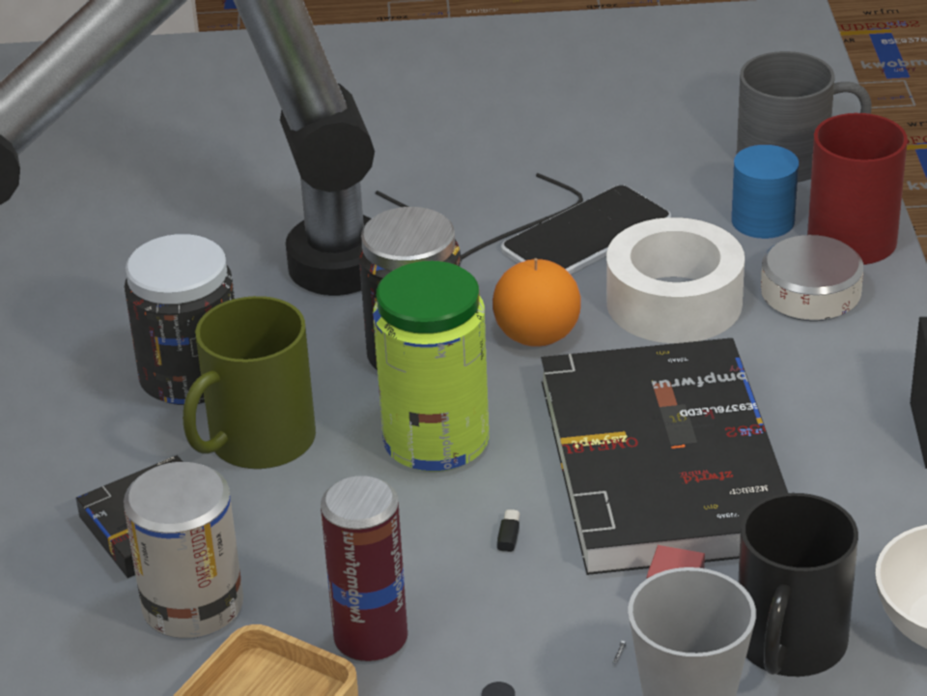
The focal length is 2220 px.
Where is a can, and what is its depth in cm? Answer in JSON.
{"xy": [184, 549], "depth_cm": 153.9}
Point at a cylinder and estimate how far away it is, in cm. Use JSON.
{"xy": [764, 191], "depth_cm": 193.9}
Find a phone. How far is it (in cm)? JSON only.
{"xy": [583, 229], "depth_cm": 197.5}
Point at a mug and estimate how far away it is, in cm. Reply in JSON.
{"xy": [789, 102], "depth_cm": 198.6}
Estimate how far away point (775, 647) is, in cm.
148.2
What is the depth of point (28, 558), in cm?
167.0
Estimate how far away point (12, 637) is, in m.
1.60
